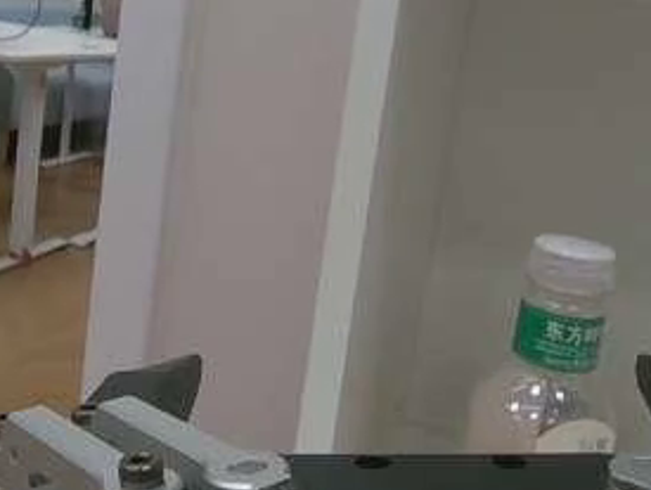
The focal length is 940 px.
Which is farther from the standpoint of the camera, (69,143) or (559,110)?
(69,143)

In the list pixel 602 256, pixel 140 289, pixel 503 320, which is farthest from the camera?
pixel 140 289

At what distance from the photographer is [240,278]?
721mm

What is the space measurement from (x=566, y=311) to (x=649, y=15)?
0.859 feet

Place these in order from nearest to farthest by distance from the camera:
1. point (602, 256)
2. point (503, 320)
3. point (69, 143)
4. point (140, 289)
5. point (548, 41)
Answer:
point (602, 256) → point (548, 41) → point (503, 320) → point (140, 289) → point (69, 143)

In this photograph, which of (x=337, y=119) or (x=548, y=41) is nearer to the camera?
(x=548, y=41)

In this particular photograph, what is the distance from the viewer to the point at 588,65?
60.3 centimetres

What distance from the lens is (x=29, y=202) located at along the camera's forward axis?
304.2 cm

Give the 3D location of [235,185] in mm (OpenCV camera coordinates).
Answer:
(-67, -45, 705)

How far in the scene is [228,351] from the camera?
29.06 inches

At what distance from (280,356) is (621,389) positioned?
25.3 cm

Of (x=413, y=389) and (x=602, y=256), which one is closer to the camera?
(x=602, y=256)

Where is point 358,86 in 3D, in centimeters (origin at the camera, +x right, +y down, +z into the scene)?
(1.5, -7.0, 40.8)

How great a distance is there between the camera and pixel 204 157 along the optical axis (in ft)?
2.319

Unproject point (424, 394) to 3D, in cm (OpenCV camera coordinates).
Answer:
(7.2, 10.7, 68.6)

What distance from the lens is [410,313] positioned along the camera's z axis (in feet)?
2.024

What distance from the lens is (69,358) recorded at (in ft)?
8.167

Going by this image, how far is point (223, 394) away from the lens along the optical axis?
747mm

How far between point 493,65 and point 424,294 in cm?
16.9

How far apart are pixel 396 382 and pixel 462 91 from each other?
200mm

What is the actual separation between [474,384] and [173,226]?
10.06 inches

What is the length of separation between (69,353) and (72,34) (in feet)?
5.132

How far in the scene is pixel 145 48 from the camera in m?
0.687
